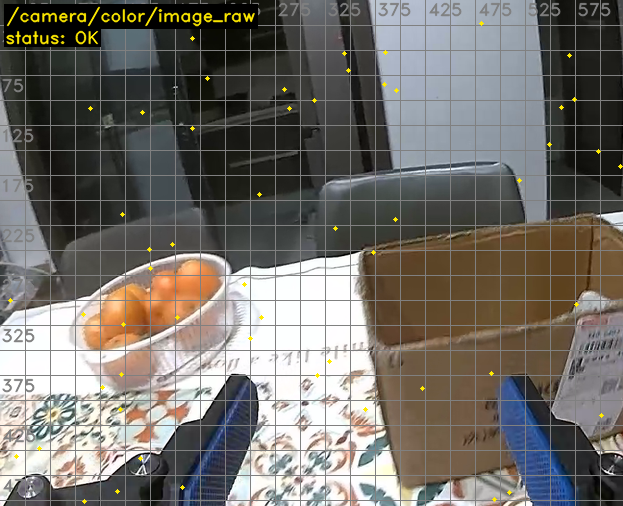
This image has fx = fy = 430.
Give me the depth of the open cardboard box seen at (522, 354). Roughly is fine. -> approx. 23 centimetres
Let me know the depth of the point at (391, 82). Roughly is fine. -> approx. 133 centimetres
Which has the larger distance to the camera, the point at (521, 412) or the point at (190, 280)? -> the point at (190, 280)
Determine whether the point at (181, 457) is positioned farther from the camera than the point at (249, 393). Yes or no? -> no
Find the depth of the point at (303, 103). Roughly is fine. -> approx. 165 centimetres
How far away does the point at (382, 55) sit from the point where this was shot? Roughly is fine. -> approx. 130 centimetres
